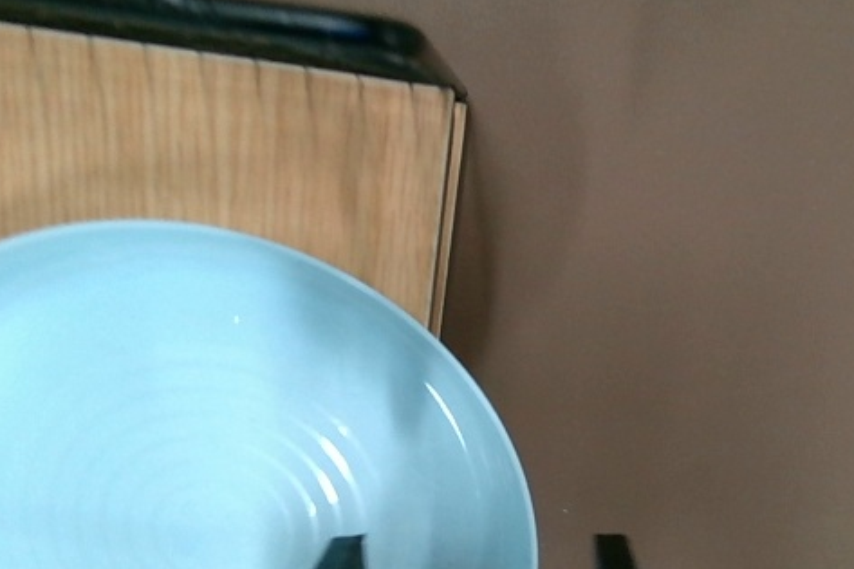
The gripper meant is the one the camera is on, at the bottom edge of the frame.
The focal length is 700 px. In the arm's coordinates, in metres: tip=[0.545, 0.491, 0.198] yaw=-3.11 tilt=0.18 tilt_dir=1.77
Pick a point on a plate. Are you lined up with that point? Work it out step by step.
Plate: pixel (185, 405)
Where the gripper would land: (480, 496)
Offset right in the image ~ -0.078 m
Offset up in the image ~ 0.028 m
Image right, in the arm's axes = (cos(yaw), sin(yaw)) = (cos(-3.11), sin(-3.11)) = (-1.000, -0.032)
Image up, in the arm's axes = (-sin(yaw), cos(yaw)) = (0.032, -1.000)
Move = offset right * image right + offset up * image up = -0.078 * (-1.000, -0.032) + 0.028 * (0.032, -1.000) = (0.079, -0.026) m
Target = tip + move = (0.545, 0.491) + (0.079, -0.026) = (0.624, 0.465) m
Length of the move = sqrt(0.079**2 + (-0.026)**2) = 0.083 m
Lined up (within 0.02 m)? 0.083 >= 0.02, so no
